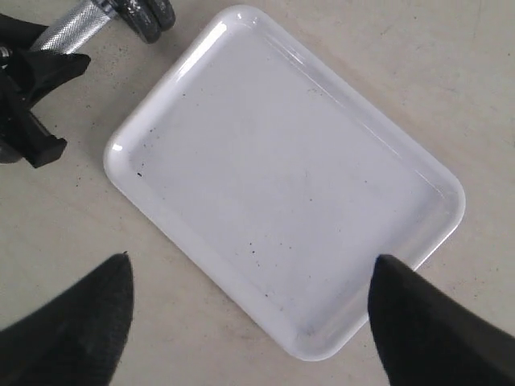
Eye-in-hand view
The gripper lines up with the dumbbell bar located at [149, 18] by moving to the left.
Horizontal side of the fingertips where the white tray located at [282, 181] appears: right
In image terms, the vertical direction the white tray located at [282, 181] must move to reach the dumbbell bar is up.
